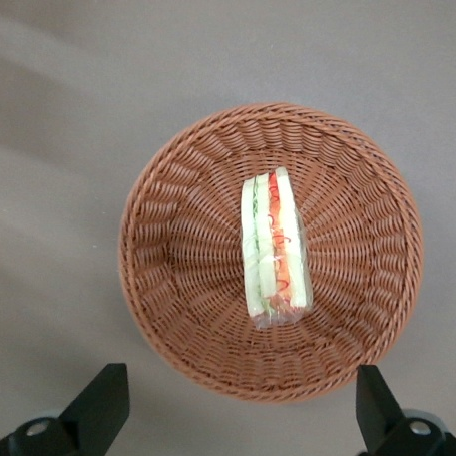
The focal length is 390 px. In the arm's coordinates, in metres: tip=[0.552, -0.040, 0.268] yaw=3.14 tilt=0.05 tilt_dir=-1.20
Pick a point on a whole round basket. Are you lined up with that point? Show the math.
Whole round basket: at (181, 260)
Spot straight below the gripper: (261, 291)
Gap right in the picture ≈ -0.092 m
Gap up in the picture ≈ 0.009 m
Picture right, in the arm's axes = (cos(yaw), sin(yaw)) = (cos(3.14), sin(3.14)) = (-1.000, 0.002)
Picture up, in the arm's axes = (-sin(yaw), cos(yaw)) = (-0.002, -1.000)
Move = gap right × picture right + gap up × picture up = -0.092 × (-1.000, 0.002) + 0.009 × (-0.002, -1.000) = (0.092, -0.009) m
Target = tip + move = (0.552, -0.040) + (0.092, -0.009) = (0.644, -0.049) m
Length of the move = √(0.092² + (-0.009)²) = 0.092 m
Lined up (within 0.02 m)? 0.092 ≥ 0.02, so no
